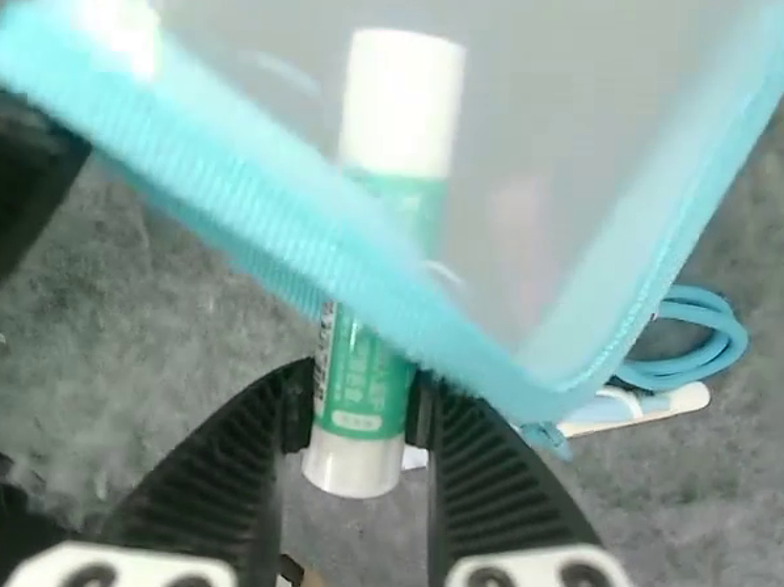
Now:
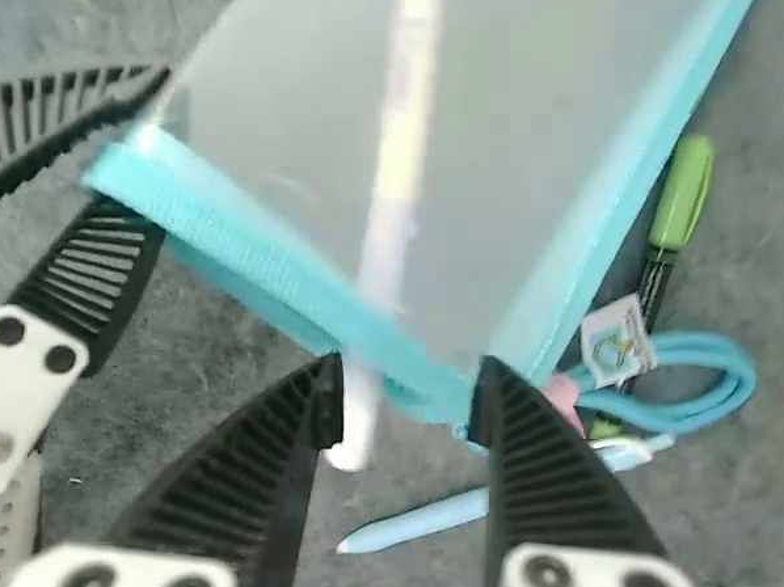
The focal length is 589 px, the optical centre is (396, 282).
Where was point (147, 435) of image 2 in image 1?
[80, 293]
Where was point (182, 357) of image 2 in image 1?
[118, 203]
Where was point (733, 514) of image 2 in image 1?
[717, 425]
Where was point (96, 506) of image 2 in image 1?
[23, 364]
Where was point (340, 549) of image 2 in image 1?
hidden
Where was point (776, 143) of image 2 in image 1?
out of view
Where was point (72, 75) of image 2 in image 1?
out of view
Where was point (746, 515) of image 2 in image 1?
[731, 427]
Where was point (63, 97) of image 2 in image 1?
out of view
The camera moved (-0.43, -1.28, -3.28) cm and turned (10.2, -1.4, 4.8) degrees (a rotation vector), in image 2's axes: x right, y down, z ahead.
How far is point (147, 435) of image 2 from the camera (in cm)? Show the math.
In image 1: (80, 293)
Lens distortion: small
Without the rotation = (80, 293) rotated by (-10.2, 1.4, -4.8) degrees = (98, 425)
Disparity in x = 98 - 147 = -49 px
Pixels from centre = 98 - 396 = -298 px
Depth = (focal length * move right - pixels from centre * move ahead) / disparity = (589 * (-0.43) - (-298) * (-3.28)) / (-49) = (-253.27 - 977.44) / (-49) = -1230.71 / (-49) = 25.1 cm
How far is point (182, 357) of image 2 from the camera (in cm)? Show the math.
In image 1: (118, 203)
Lens distortion: small
Without the rotation = (118, 203) rotated by (-10.2, 1.4, -4.8) degrees = (135, 331)
Disparity in x = 135 - 182 = -47 px
Pixels from centre = 135 - 396 = -261 px
Depth = (focal length * move right - pixels from centre * move ahead) / disparity = (589 * (-0.43) - (-261) * (-3.28)) / (-47) = (-253.27 - 856.08) / (-47) = -1109.35 / (-47) = 23.6 cm
